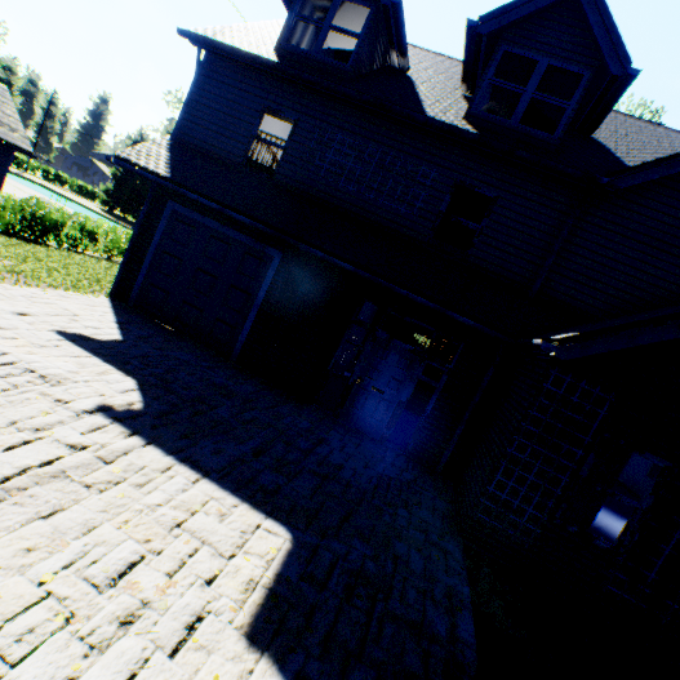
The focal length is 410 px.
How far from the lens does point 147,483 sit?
4594mm

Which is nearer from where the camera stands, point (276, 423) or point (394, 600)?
point (394, 600)

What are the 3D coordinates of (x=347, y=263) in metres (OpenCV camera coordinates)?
(0.15, -1.55, 8.46)

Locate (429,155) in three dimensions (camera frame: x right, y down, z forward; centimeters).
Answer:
(197, -409, 923)

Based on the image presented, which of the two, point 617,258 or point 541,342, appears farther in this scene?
point 617,258

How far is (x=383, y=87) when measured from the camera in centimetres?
995

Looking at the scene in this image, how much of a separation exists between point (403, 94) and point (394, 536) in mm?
9443

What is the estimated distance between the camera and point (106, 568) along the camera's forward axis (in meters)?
3.47

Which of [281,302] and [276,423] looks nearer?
[276,423]

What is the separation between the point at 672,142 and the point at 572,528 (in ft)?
37.0

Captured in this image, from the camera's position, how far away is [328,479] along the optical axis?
6556 millimetres

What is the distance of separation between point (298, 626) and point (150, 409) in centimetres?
376

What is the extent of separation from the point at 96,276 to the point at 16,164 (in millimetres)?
59385

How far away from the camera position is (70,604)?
10.1ft

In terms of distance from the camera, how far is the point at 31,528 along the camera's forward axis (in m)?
3.53

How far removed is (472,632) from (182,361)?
6969 mm

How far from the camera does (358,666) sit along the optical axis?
3590 millimetres

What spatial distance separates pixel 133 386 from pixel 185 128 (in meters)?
7.41

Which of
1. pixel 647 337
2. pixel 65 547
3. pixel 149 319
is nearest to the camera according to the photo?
pixel 65 547

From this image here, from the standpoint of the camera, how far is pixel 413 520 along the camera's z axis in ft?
21.4

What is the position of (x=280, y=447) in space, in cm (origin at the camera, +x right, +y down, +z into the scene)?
(-100, 180, 690)

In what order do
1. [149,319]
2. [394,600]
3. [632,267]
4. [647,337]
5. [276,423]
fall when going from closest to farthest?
[394,600]
[647,337]
[276,423]
[632,267]
[149,319]

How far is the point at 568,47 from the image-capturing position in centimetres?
876
